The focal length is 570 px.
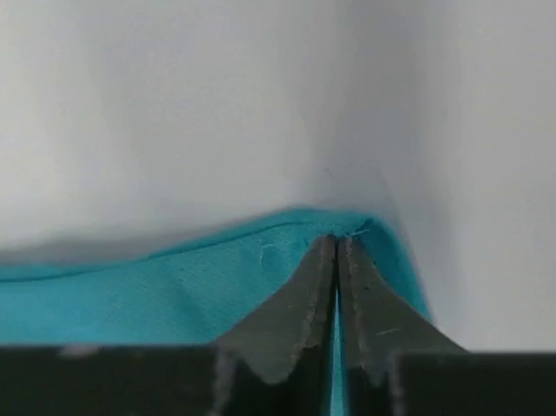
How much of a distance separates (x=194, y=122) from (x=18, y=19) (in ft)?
0.20

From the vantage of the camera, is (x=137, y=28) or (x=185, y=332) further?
(x=185, y=332)

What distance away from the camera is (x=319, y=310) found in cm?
9.5

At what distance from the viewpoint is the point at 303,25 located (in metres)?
0.14

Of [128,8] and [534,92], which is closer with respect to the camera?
[534,92]

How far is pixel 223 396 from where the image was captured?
35 mm

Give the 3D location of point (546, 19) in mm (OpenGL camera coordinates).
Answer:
(63, 45, -126)

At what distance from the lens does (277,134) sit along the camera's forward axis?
15.7 centimetres

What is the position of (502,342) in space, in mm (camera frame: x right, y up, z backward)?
(63, -38, -156)

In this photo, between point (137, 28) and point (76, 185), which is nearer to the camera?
point (137, 28)

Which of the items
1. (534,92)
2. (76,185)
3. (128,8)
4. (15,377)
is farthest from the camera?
(76,185)

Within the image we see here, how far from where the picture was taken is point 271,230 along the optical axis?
16.7 centimetres

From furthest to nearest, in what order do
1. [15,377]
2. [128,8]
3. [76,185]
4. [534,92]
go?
[76,185] → [128,8] → [534,92] → [15,377]

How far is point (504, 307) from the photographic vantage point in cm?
15.2

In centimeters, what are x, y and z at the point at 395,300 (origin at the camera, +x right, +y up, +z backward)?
(2.0, -1.6, -9.8)

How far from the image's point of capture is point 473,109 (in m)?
0.14

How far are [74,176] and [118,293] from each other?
39 mm

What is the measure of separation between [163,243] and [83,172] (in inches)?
1.30

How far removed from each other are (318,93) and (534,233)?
0.07 m

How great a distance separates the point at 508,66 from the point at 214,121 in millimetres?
80

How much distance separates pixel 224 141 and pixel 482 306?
3.37 inches

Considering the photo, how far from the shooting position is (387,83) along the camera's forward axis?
0.14 meters

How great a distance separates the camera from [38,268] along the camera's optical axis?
197mm
